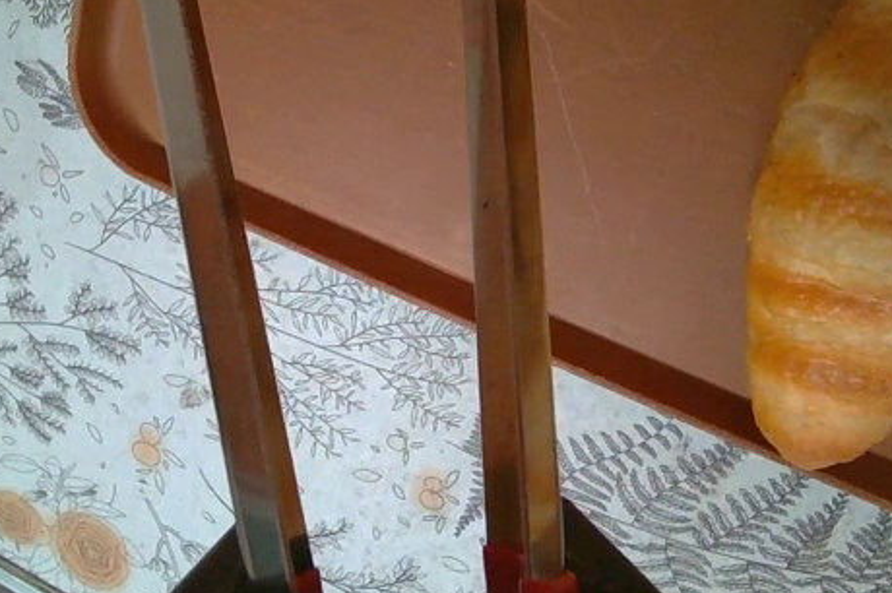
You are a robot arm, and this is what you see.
Q1. To set a sponge in the same half of the image as the croissant at x=875, y=256, should the robot put it in the right or left half?
A1. Right.

Q2. To grab the croissant at x=875, y=256, should the gripper move toward the left or right side of the image?
A2. Right.

